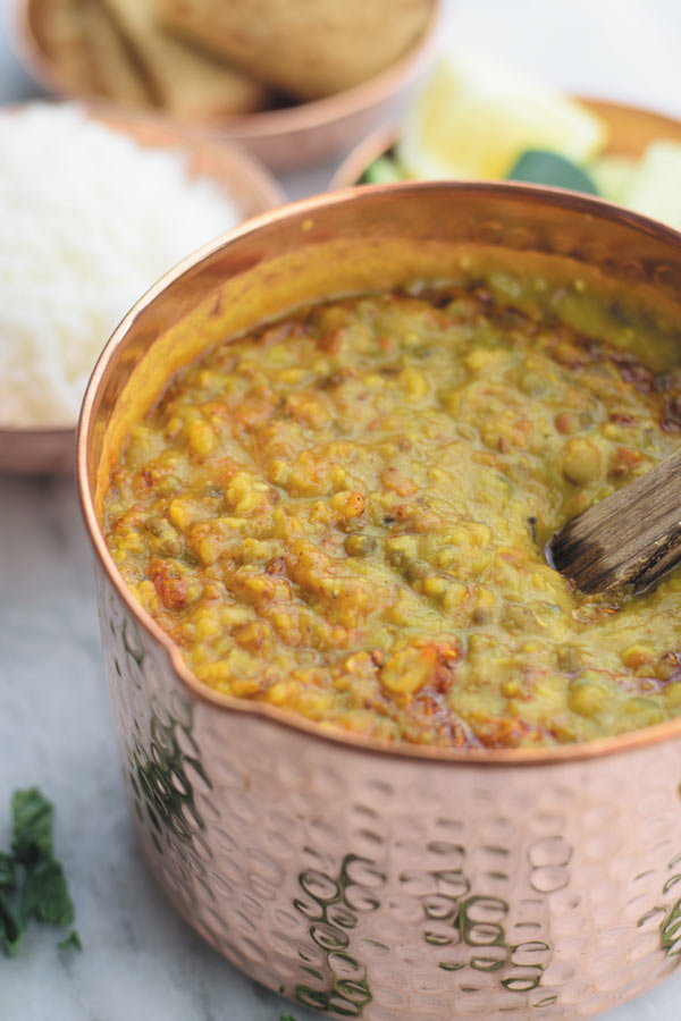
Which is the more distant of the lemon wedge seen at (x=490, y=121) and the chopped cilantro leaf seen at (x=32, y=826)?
lemon wedge
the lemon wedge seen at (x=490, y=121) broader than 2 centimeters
yep
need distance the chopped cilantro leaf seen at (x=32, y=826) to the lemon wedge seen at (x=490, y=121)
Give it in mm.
247
